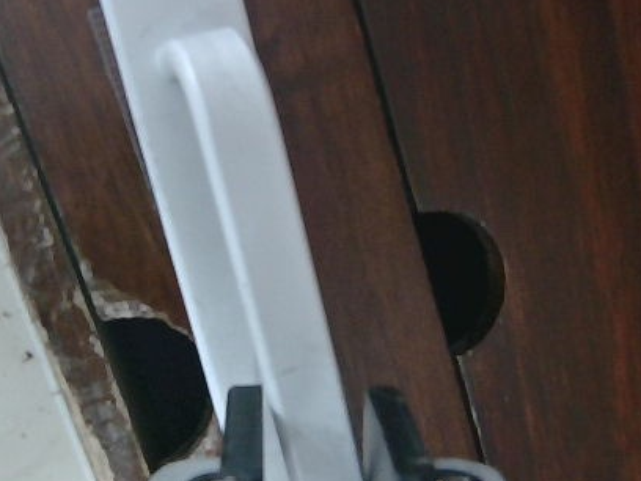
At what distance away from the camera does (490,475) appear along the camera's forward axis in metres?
0.138

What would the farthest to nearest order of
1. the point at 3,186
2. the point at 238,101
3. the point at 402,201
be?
the point at 402,201
the point at 3,186
the point at 238,101

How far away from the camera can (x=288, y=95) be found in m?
0.170

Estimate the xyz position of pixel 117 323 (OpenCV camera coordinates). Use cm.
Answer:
(-4.7, 1.9, 16.7)

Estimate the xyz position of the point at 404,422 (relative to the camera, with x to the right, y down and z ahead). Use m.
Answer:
(0.015, 0.033, 0.134)

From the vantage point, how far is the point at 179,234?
0.508 feet

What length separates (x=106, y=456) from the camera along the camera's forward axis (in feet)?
0.554

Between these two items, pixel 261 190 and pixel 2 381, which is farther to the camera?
pixel 2 381

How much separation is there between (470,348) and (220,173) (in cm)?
9.2

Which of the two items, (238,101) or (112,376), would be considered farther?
(112,376)

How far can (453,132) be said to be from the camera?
7.20 inches

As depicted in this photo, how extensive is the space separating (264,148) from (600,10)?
0.105m

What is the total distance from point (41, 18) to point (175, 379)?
87 mm

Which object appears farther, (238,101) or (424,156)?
(424,156)

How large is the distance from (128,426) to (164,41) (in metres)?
0.088

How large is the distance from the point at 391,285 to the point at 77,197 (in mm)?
78

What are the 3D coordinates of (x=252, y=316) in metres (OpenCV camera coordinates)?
(-0.013, 0.014, 0.138)

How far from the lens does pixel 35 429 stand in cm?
17.0

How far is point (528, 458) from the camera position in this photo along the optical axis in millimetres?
202

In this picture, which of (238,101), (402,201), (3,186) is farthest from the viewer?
(402,201)

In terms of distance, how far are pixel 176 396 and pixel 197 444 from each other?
0.013m

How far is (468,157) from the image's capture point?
0.185 metres

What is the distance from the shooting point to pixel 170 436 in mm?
175
